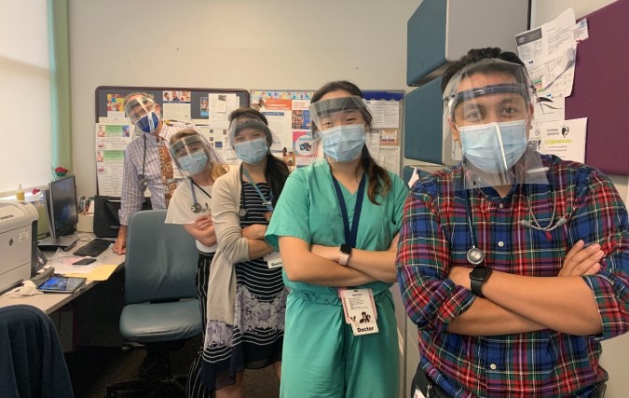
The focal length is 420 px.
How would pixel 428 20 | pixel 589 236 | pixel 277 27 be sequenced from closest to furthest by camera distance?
pixel 589 236 → pixel 428 20 → pixel 277 27

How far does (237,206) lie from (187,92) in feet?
7.15

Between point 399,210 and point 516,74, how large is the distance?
558mm

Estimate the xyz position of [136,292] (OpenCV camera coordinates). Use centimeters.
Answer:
(-111, 58, 265)

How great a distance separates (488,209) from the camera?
99 centimetres

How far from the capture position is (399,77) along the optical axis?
3707mm

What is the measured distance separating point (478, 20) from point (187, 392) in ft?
7.63

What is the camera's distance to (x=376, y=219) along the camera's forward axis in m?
1.37

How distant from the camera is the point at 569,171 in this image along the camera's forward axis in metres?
0.98

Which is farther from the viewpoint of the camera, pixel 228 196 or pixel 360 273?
pixel 228 196

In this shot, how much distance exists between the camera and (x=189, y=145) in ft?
6.89

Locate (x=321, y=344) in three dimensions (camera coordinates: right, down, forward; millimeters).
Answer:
(23, 447, 1305)

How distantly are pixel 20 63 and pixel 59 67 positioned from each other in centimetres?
36

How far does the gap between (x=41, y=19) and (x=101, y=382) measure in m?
2.86

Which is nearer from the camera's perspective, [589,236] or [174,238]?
[589,236]

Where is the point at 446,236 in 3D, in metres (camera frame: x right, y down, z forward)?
(0.32, 0.09, 1.01)

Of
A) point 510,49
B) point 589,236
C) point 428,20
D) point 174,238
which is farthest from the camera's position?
point 174,238

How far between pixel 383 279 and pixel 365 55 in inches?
111

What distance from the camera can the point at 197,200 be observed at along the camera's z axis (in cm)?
209

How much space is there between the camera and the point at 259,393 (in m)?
2.67

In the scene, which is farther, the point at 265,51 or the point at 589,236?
the point at 265,51

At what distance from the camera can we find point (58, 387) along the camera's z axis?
49.2 inches

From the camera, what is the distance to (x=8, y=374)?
1134mm
